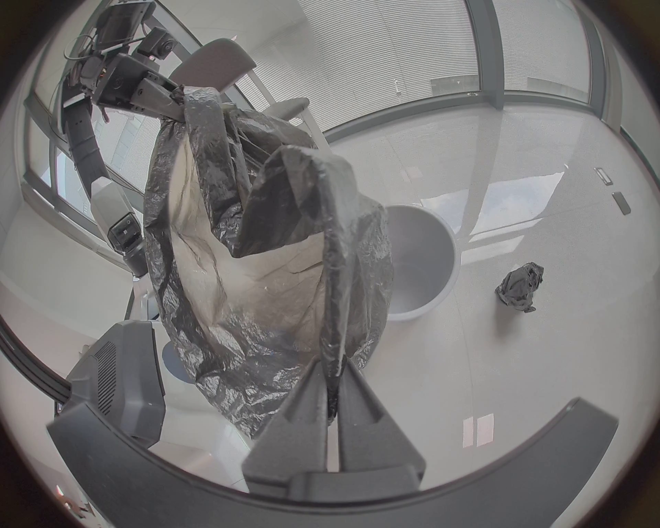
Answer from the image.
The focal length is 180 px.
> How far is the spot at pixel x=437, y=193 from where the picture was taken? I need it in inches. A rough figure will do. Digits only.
22
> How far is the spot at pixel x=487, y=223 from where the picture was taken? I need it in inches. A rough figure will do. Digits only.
17
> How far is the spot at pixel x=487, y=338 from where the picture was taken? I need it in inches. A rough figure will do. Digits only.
13
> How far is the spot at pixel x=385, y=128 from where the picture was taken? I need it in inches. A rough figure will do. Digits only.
34
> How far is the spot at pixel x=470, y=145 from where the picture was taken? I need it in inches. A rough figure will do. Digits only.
23
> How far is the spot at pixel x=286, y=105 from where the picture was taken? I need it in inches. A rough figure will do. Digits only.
13
